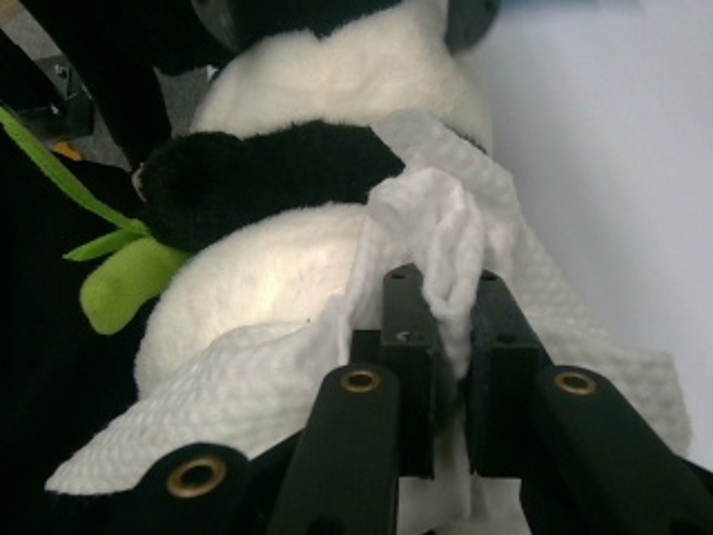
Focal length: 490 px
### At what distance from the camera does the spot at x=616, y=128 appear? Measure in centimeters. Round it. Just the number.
27

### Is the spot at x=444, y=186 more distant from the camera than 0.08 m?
yes

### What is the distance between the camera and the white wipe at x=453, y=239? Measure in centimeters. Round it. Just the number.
11

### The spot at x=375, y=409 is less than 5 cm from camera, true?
no

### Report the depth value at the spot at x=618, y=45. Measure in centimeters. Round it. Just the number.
30

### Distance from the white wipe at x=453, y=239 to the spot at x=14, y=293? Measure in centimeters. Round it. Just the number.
27

